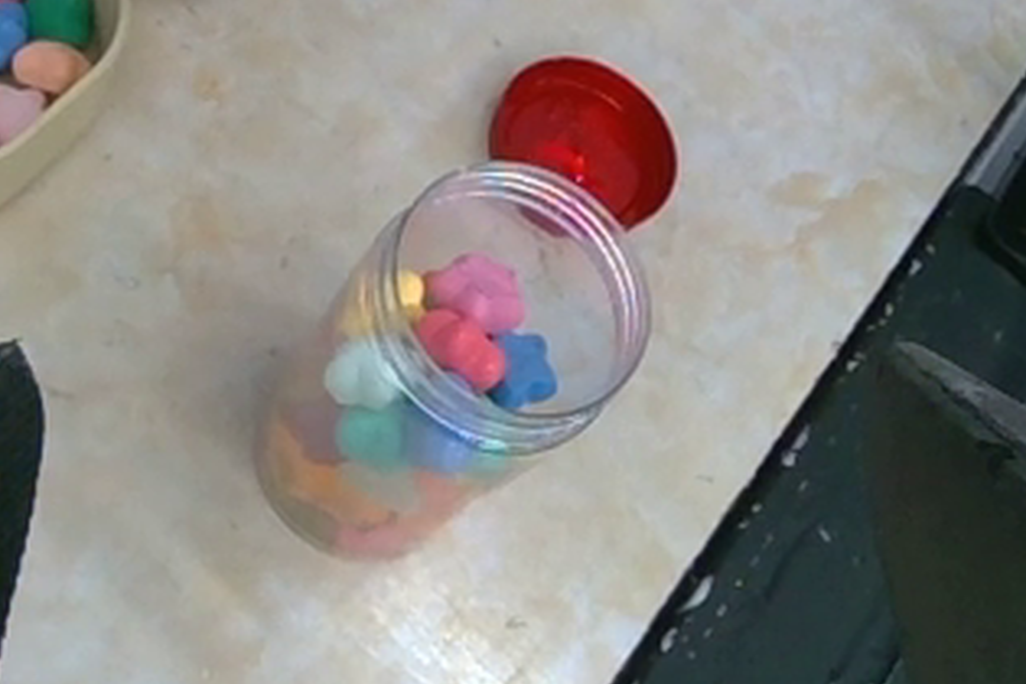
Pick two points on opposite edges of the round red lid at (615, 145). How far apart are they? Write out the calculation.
Actual size ≈ 6.5 cm
Edge pixels: (505, 89), (676, 176)
Size in pixels = √((676 - 505)² + (176 - 89)²) = 192 px
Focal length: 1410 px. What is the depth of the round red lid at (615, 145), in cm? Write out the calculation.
Distance = focal length × actual size / size in pixels = 1410 × 6.5 / 192 = 47.7 cm
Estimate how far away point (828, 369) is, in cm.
48.2
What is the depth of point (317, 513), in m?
0.37
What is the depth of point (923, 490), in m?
0.13
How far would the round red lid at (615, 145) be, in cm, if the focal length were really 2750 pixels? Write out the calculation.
Distance = focal length × actual size / size in pixels = 2750 × 6.5 / 192 = 93.1 cm
